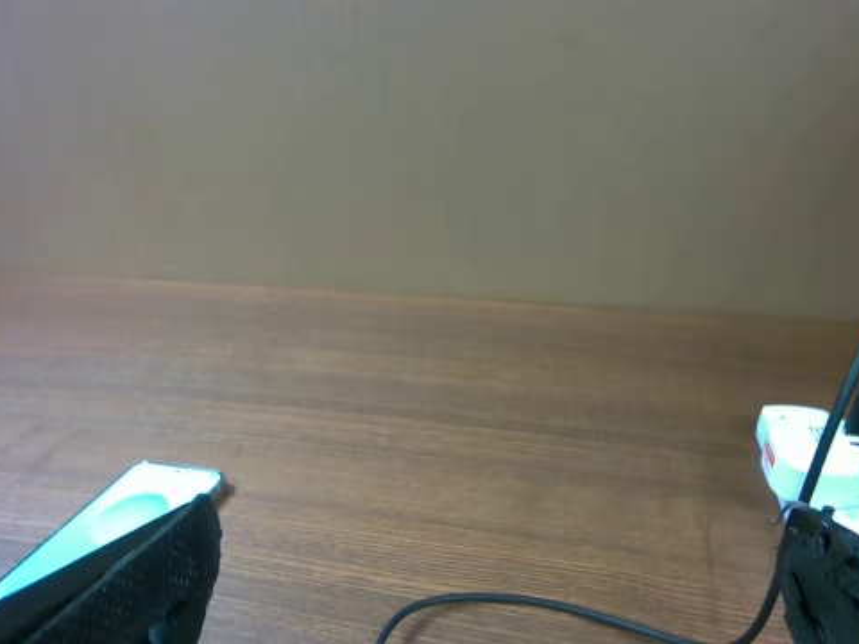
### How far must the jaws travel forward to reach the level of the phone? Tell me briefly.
Around 210 mm forward.

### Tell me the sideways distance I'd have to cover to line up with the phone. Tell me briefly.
My estimate is 218 mm left.

